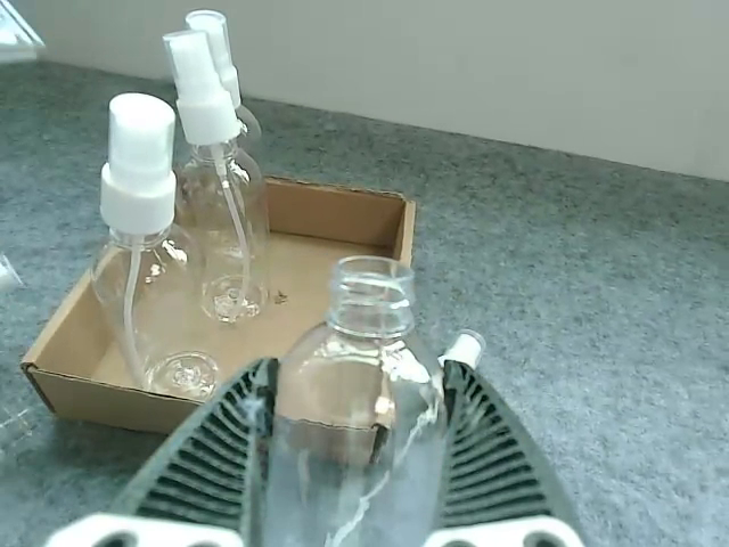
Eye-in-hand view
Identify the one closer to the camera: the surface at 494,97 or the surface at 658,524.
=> surface at 658,524
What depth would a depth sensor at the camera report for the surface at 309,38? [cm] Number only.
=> 42.9
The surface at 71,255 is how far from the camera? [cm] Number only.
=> 30.8
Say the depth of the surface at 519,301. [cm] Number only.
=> 31.9
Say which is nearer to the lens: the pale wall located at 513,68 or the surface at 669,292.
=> surface at 669,292
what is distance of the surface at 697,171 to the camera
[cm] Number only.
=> 44.7
